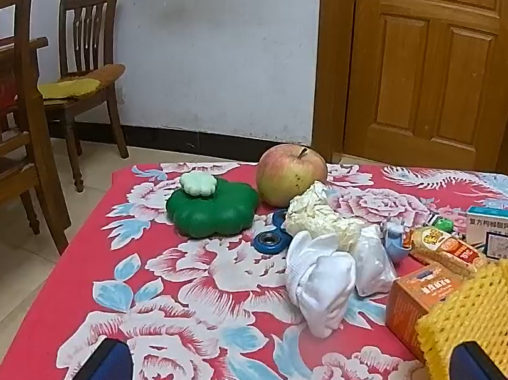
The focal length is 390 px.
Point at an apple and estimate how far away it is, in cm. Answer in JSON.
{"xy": [292, 176], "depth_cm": 37.8}
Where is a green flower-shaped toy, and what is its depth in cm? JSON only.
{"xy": [211, 207], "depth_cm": 36.7}
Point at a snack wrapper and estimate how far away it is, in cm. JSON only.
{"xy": [443, 248], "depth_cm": 32.7}
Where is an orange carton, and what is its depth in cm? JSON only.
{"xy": [424, 298], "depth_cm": 24.1}
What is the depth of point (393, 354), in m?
0.26
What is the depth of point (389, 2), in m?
1.50
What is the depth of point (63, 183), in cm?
164.3
